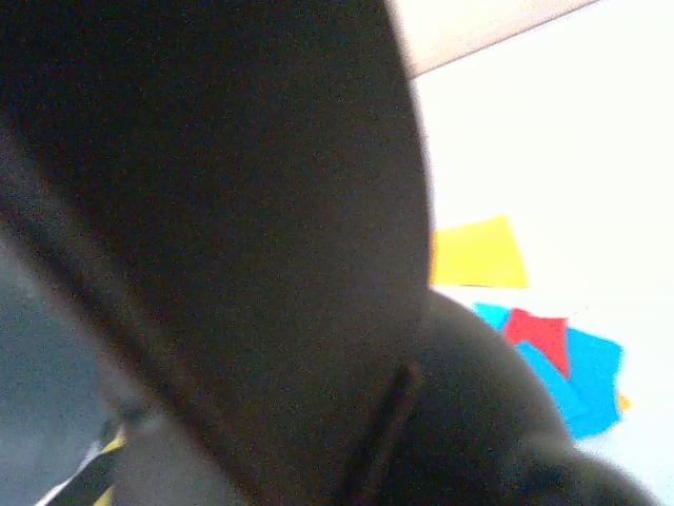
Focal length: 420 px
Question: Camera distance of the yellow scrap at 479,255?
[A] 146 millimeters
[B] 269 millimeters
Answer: [B] 269 millimeters

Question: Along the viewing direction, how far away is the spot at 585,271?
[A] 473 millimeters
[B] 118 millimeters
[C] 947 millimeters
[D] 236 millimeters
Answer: [D] 236 millimeters

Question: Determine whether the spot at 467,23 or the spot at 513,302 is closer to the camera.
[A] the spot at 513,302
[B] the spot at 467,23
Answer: [A] the spot at 513,302

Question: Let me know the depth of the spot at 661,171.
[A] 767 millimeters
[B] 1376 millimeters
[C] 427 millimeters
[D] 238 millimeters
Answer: [D] 238 millimeters

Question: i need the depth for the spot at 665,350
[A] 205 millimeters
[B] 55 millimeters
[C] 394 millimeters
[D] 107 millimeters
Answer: [A] 205 millimeters

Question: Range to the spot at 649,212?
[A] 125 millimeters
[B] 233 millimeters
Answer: [B] 233 millimeters

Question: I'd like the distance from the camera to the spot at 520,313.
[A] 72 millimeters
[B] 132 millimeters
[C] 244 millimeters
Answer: [C] 244 millimeters

